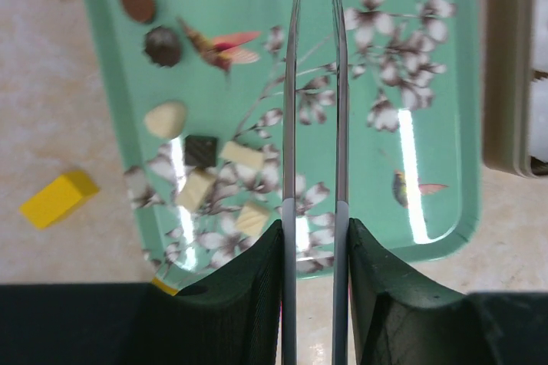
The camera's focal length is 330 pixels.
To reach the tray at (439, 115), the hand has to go right.
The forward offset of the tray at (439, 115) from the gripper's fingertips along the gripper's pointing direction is 15.9cm.
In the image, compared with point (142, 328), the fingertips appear higher.
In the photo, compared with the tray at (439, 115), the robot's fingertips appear lower.
